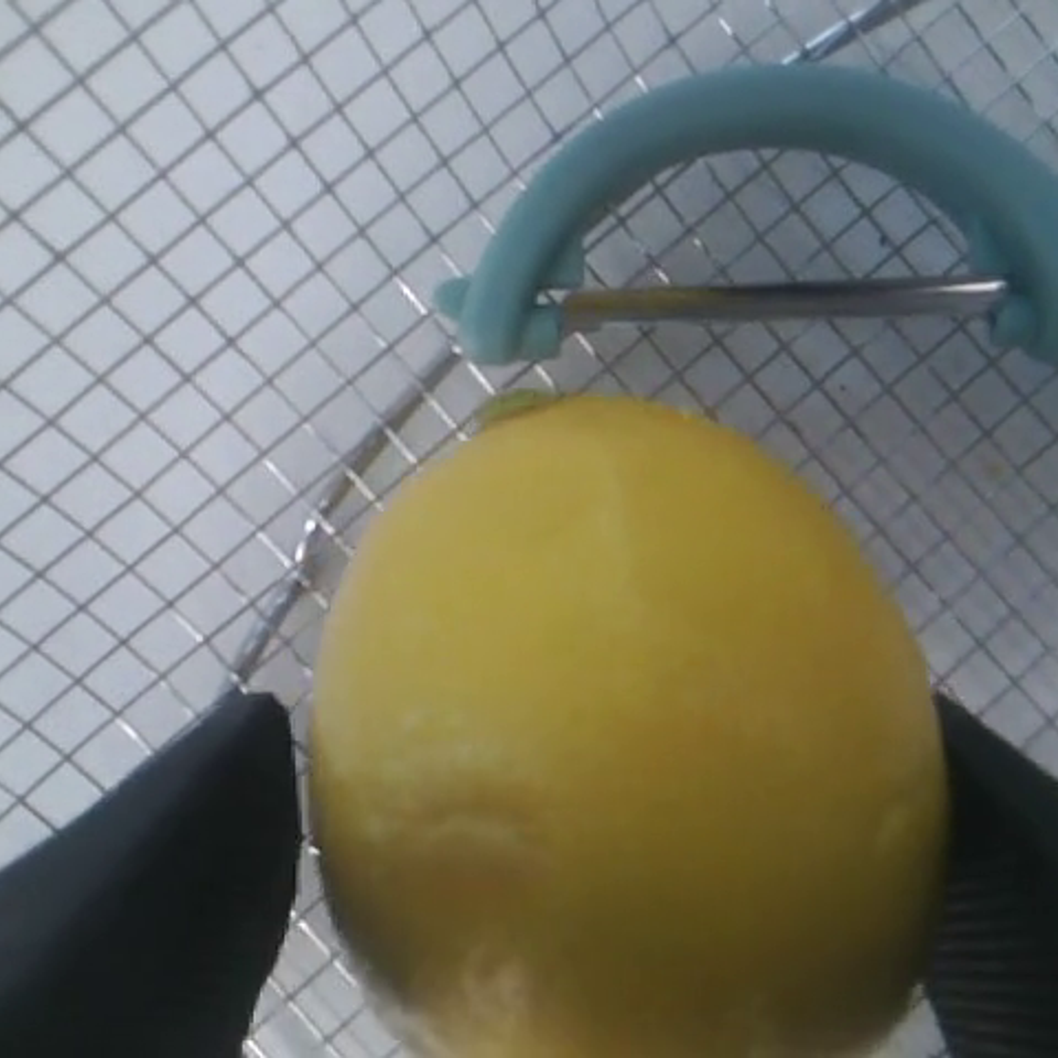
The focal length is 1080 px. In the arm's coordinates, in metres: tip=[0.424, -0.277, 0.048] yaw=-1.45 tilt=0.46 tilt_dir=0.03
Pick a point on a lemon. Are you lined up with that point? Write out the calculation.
Lemon: at (622, 730)
Where the gripper would land: (588, 769)
Error right in the image ≈ 0.002 m
Error up in the image ≈ 0.008 m
Image right, in the arm's axes = (cos(yaw), sin(yaw)) = (cos(-1.45), sin(-1.45)) = (0.121, -0.993)
Image up, in the arm's axes = (-sin(yaw), cos(yaw)) = (0.993, 0.121)
Move = error right × image right + error up × image up = 0.002 × (0.121, -0.993) + 0.008 × (0.993, 0.121) = (0.008, -0.001) m
New position = tip + move = (0.424, -0.277) + (0.008, -0.001) = (0.432, -0.278) m
Distance to move = √(0.008² + (-0.001)²) = 0.008 m
Lined up (within 0.02 m)? 0.008 < 0.02, so yes
